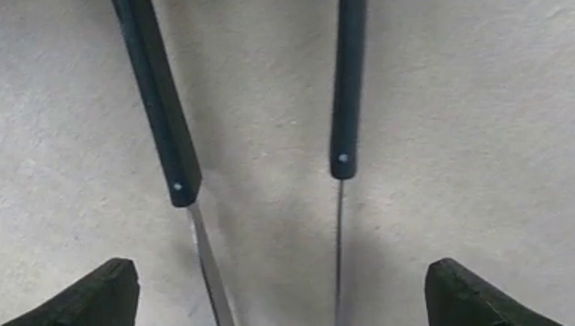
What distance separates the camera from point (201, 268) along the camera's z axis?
0.556ft

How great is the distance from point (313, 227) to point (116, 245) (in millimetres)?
52

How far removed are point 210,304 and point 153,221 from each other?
2.7cm

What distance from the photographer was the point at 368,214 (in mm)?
165

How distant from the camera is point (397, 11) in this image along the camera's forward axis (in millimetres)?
153

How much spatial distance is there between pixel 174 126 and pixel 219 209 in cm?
2.6

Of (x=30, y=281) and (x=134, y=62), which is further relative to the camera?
(x=30, y=281)

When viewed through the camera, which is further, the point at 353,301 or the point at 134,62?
the point at 353,301

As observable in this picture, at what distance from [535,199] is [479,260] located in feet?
0.07

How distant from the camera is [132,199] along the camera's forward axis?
0.542 ft

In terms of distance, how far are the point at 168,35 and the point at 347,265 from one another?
73 mm

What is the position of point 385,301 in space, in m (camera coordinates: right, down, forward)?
(0.026, 0.037, 0.171)

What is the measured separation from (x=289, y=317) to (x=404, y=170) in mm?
50

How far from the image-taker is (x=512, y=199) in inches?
6.44

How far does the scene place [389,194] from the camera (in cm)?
16.4

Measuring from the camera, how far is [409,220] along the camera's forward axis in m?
0.17

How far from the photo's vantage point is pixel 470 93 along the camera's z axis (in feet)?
0.52

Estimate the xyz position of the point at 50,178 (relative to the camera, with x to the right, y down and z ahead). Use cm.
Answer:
(-6.0, 0.4, 16.4)

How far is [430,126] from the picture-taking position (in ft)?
0.52

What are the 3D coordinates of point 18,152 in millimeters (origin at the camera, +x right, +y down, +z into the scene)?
(-67, -2, 163)

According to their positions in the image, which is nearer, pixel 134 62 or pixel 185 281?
pixel 134 62
